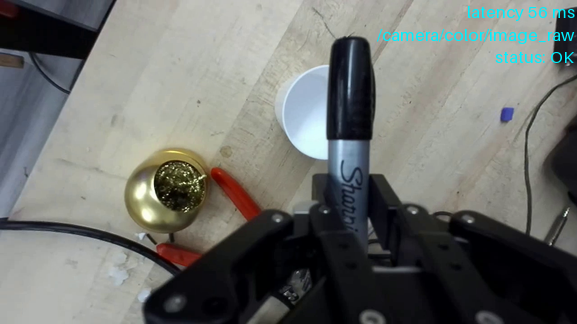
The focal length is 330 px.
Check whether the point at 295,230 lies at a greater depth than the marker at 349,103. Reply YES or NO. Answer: NO
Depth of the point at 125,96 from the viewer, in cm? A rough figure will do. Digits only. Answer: 30
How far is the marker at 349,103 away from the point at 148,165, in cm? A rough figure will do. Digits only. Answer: 19
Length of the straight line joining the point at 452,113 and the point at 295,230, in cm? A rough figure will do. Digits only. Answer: 31
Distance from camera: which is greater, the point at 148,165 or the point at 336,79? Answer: point at 148,165
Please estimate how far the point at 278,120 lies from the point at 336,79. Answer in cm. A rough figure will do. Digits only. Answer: 16
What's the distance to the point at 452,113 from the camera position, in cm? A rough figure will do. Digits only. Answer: 36
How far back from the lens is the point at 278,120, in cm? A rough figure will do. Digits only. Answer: 32
